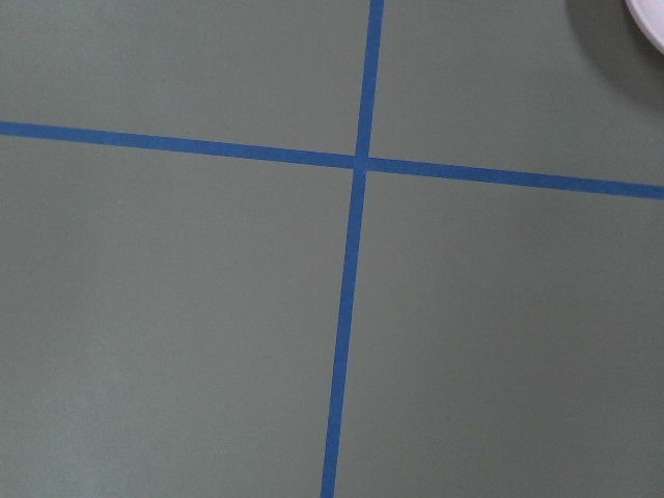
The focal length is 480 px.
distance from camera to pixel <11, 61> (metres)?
0.361 m.

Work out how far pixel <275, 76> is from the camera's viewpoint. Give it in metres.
0.357 m.

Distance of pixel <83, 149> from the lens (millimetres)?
361 mm.

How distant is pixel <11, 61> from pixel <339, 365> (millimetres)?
337 mm.

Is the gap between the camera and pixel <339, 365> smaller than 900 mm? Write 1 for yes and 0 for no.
1

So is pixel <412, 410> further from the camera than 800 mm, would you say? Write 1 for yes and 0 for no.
0

